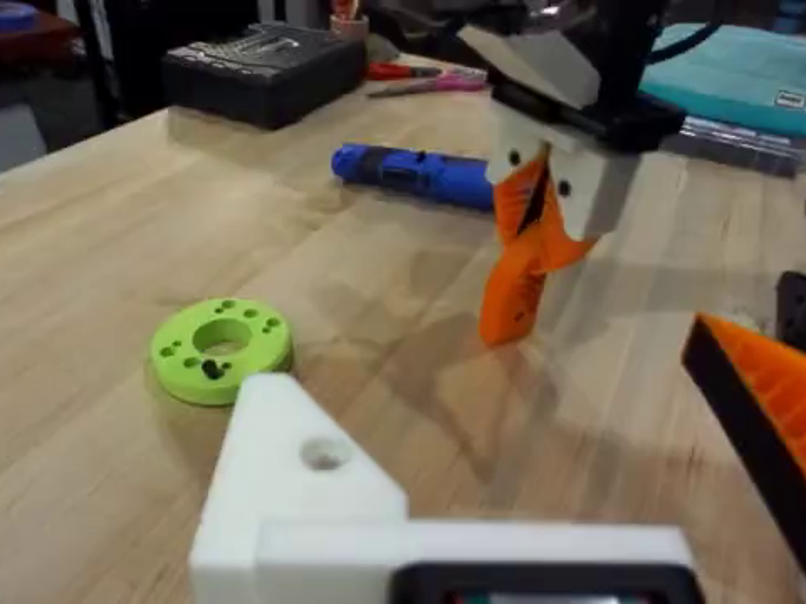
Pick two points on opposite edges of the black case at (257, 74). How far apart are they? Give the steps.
Physical size ≈ 26.6 cm
Edges: (163, 74), (365, 74)
Apparent size = 365 - 163 = 202 px
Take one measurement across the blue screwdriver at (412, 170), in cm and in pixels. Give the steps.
Physical size ≈ 4.1 cm
Edges: (409, 192), (416, 151)
Apparent size = √((416 - 409)² + (192 - 151)²) = 42 px
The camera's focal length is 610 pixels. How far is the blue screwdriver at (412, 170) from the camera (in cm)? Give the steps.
Distance = focal length · physical size / apparent size = 610 · 4.1 / 42 = 59.5 cm
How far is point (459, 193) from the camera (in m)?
0.586
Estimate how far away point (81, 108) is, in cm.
292.4
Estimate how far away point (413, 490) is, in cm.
33.9
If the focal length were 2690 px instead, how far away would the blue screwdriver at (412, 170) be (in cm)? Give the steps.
Distance = focal length · physical size / apparent size = 2690 · 4.1 / 42 = 262.6 cm
